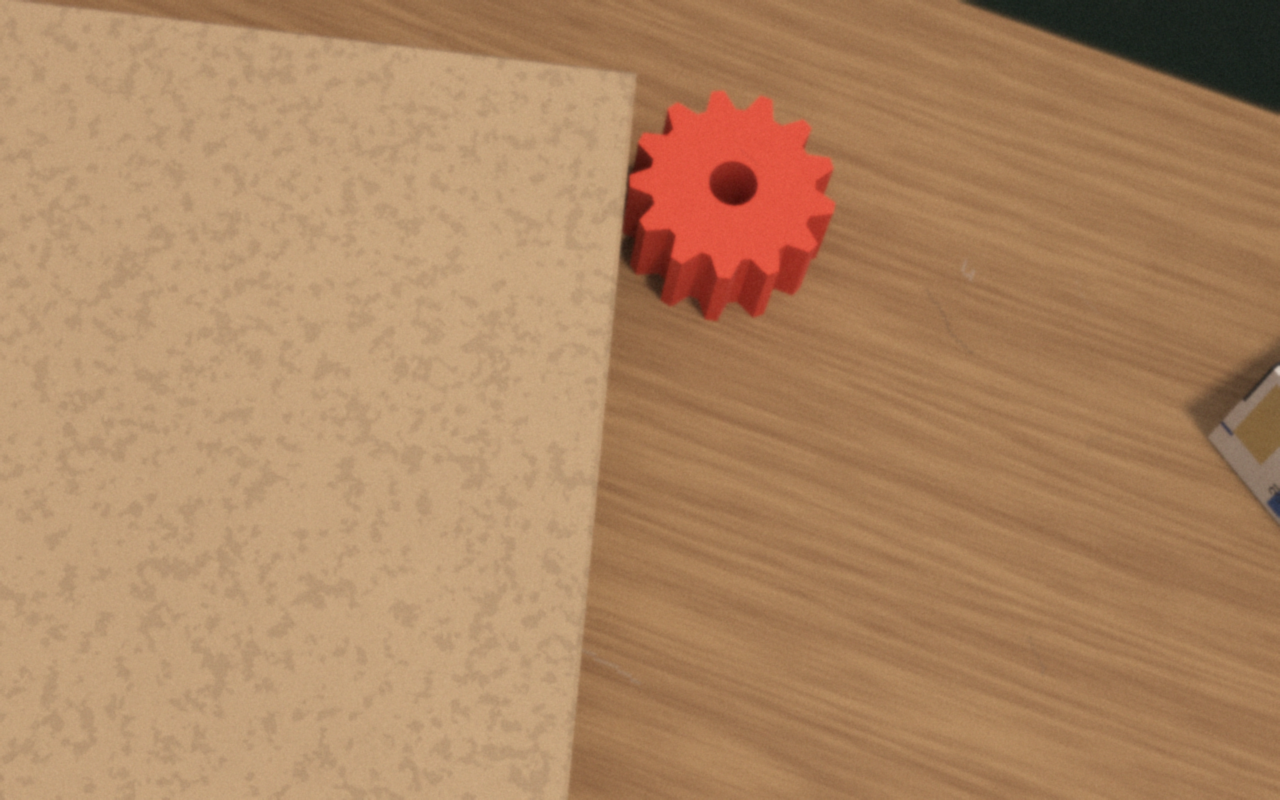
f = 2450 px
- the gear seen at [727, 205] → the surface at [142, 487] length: 10.7 centimetres.
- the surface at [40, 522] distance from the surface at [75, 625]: 1.7 centimetres.
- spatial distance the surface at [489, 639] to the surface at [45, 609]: 6.7 centimetres.
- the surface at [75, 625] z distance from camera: 36.6 centimetres.
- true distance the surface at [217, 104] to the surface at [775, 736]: 13.7 centimetres.
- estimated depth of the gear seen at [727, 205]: 40.7 centimetres.
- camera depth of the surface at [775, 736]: 39.5 centimetres.
